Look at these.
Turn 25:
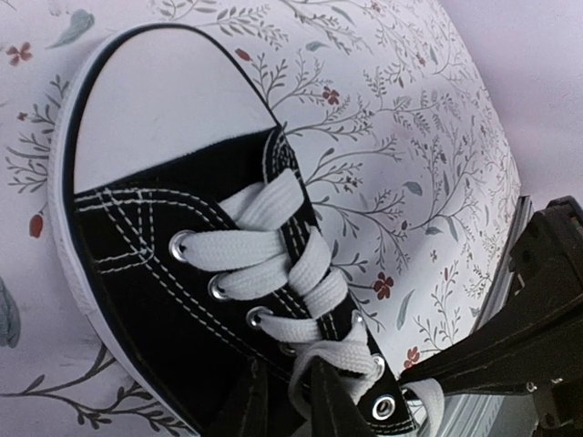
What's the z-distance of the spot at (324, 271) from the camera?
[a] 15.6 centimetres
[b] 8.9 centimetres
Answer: b
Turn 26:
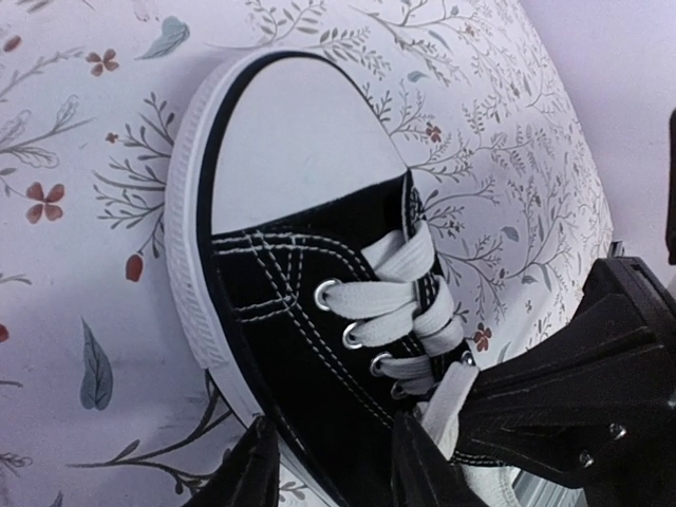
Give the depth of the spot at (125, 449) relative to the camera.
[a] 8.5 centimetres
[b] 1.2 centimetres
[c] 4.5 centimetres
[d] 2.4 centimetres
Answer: a
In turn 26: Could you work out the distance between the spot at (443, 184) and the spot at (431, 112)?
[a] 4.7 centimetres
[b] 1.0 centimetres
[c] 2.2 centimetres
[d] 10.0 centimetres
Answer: a
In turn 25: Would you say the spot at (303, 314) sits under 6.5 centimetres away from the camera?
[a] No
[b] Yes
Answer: a
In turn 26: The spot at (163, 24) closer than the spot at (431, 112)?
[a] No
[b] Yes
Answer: b
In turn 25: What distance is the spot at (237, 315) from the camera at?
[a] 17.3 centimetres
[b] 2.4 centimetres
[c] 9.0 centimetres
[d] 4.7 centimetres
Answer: c
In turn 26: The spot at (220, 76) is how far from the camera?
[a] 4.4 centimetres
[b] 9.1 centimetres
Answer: b
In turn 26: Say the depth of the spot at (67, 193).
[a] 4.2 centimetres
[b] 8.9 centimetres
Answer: b
